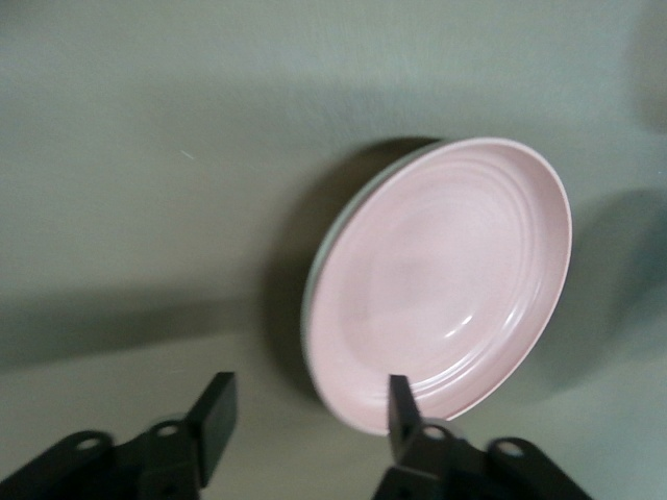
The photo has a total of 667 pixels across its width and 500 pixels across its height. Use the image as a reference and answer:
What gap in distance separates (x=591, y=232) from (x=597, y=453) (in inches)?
11.88

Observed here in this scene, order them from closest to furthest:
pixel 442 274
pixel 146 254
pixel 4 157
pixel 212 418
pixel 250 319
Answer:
pixel 212 418 < pixel 4 157 < pixel 146 254 < pixel 250 319 < pixel 442 274

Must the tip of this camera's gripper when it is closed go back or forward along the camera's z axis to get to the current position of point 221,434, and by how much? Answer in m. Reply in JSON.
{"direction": "back", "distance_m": 0.021}

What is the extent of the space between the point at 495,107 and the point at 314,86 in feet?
0.390

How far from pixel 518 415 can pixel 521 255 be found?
0.605 ft

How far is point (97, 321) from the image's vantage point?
0.197 metres

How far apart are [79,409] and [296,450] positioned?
139 mm

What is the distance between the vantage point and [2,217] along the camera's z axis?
0.168m

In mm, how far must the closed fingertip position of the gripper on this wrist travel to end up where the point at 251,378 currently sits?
92

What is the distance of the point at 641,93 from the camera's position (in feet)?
0.962

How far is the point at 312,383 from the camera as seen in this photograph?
0.265 m

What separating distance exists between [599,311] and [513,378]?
0.106 metres

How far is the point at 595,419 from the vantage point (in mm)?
438

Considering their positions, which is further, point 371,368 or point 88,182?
point 371,368

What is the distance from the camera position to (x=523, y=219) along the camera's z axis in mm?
263

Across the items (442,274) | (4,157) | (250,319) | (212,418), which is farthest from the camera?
(442,274)

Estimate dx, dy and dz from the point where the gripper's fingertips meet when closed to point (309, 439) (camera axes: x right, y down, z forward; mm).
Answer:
(-9, 67, 116)

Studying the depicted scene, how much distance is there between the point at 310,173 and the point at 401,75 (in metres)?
0.072

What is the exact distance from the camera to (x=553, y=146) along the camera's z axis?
27.7 centimetres

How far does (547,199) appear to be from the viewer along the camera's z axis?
10.04 inches

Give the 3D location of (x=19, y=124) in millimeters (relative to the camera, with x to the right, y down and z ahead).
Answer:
(-127, -52, 160)

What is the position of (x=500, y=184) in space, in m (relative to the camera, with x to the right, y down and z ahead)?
(0.099, -0.042, 0.244)

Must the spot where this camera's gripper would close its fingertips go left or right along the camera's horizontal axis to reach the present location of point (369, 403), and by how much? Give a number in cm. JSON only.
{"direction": "right", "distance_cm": 3.2}

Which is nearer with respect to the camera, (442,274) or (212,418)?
(212,418)

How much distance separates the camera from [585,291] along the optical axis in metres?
0.350

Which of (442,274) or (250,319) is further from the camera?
(442,274)

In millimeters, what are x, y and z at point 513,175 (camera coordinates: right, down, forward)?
(106, -47, 241)
